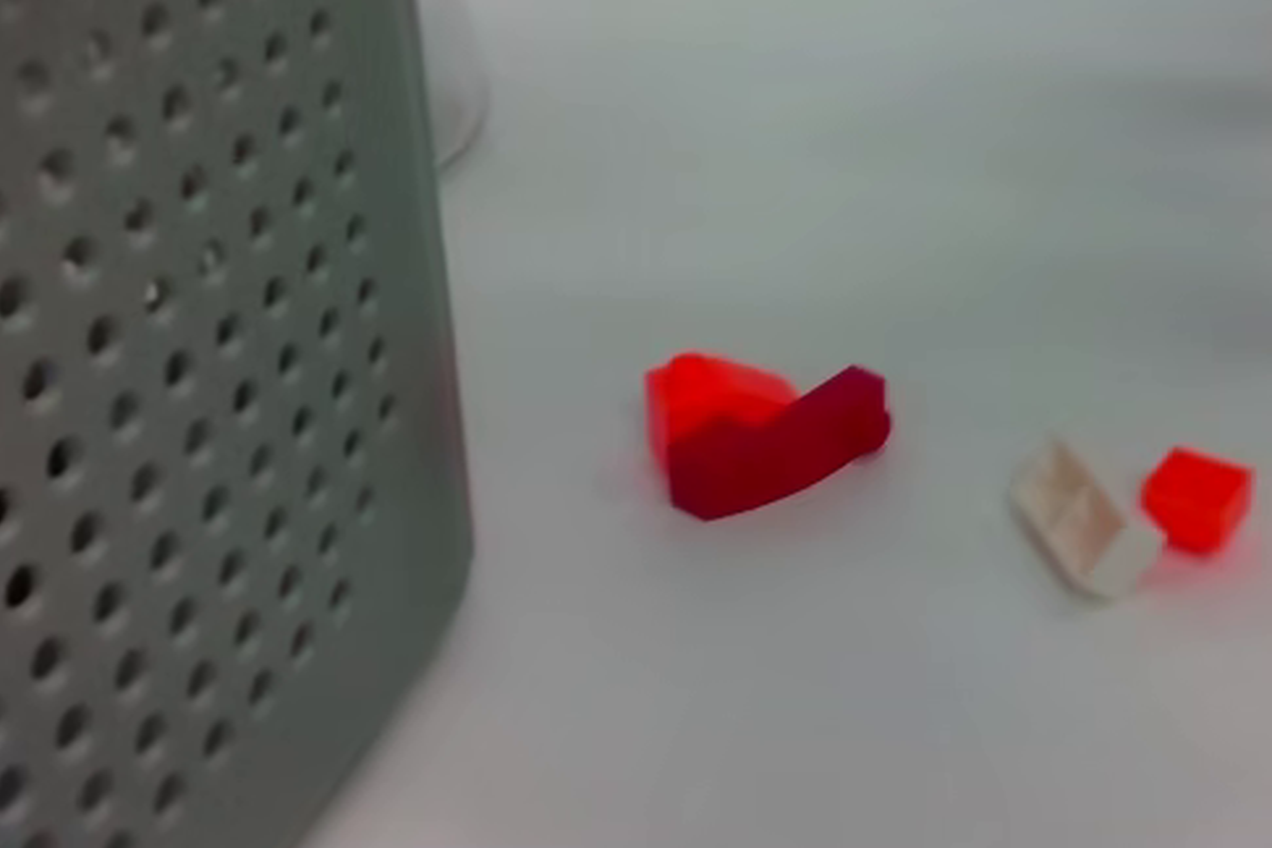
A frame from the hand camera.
the small red block seen at (1194, 495) grip opening: 1.8 centimetres
camera depth of the white block seen at (1087, 524): 29.1 centimetres
